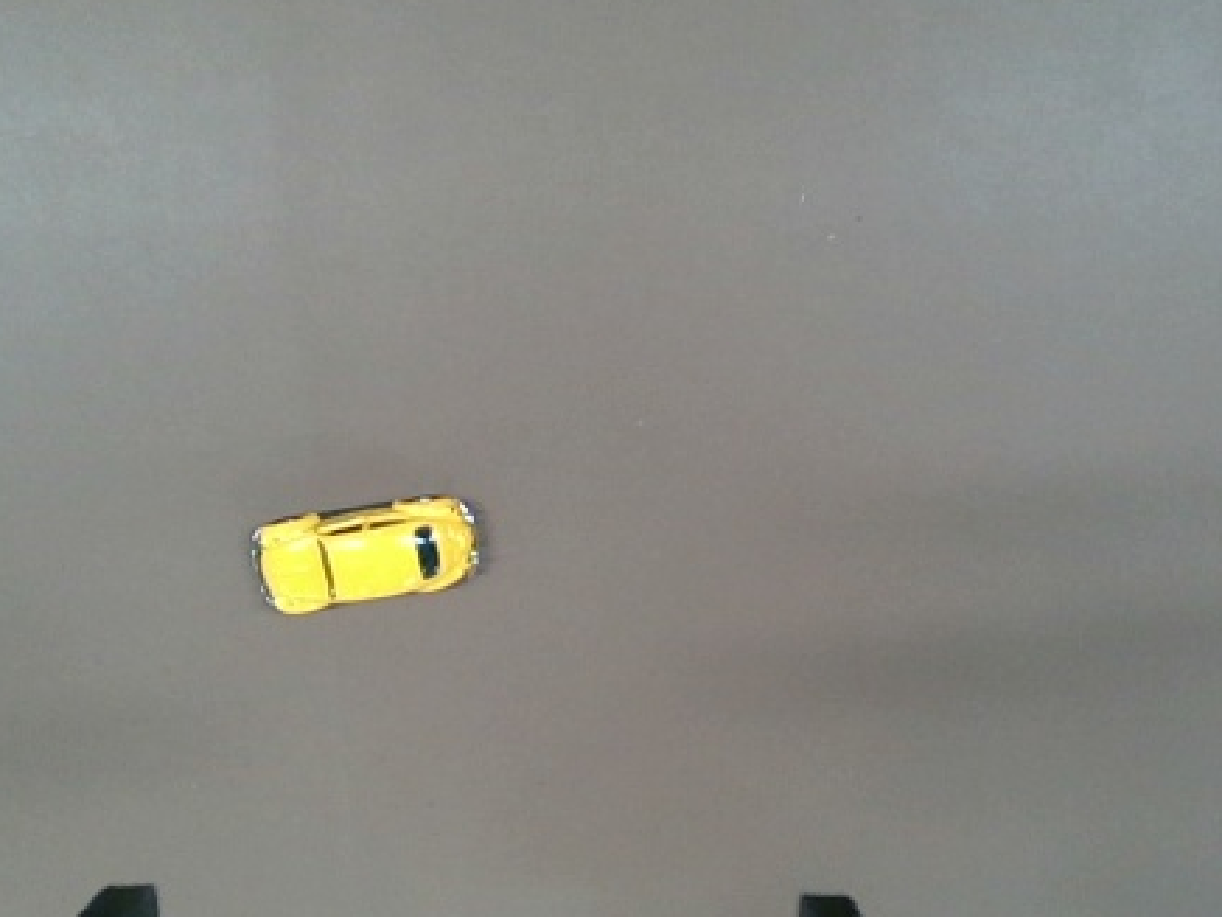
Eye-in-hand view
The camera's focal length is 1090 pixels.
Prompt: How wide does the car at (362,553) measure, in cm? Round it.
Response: Something like 5 centimeters.

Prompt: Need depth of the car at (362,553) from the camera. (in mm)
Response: Around 524 millimeters.

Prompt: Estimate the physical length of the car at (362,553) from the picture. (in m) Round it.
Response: That's around 0.11 meters.

